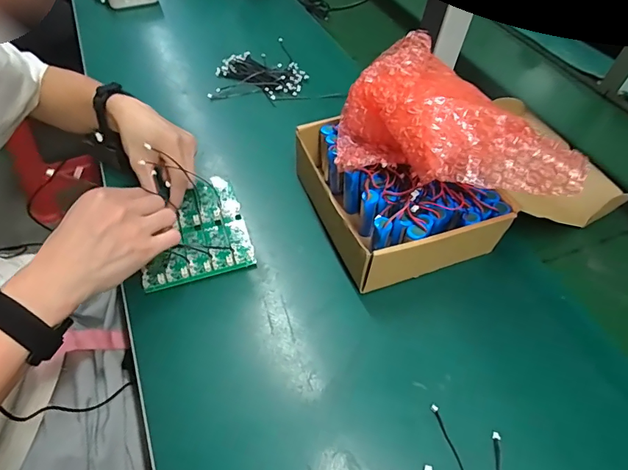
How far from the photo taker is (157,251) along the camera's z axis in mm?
396

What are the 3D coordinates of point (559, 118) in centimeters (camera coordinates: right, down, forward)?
(50.2, -23.8, 85.2)

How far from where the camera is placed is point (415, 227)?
0.415m

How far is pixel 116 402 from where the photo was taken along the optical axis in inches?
20.91

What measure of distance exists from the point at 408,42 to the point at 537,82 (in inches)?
25.69

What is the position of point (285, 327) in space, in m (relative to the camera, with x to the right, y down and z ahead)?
(-0.031, 0.102, 0.456)

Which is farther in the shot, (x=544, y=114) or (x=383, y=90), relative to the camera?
(x=544, y=114)

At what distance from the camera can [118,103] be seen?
506 mm

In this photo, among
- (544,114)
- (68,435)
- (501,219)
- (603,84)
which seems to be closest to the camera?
(501,219)

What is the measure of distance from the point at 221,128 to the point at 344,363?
44.0 centimetres

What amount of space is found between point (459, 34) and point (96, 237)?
1.477 ft

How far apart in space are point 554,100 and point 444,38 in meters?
0.511

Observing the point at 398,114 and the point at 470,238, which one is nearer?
the point at 398,114

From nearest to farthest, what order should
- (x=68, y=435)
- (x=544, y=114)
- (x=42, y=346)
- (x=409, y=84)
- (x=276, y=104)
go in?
1. (x=42, y=346)
2. (x=409, y=84)
3. (x=68, y=435)
4. (x=276, y=104)
5. (x=544, y=114)

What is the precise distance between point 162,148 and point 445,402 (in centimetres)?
39.0

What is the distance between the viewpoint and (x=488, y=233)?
444mm

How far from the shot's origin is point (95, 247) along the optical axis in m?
0.365

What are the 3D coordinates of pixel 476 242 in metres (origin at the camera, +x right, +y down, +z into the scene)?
(0.176, 0.008, 0.452)

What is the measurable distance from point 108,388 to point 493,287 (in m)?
0.490

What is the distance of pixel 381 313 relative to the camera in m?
0.440

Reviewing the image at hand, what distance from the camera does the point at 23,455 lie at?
0.471m

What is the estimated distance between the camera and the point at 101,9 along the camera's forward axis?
0.848 meters

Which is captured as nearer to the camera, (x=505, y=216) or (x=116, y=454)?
(x=505, y=216)
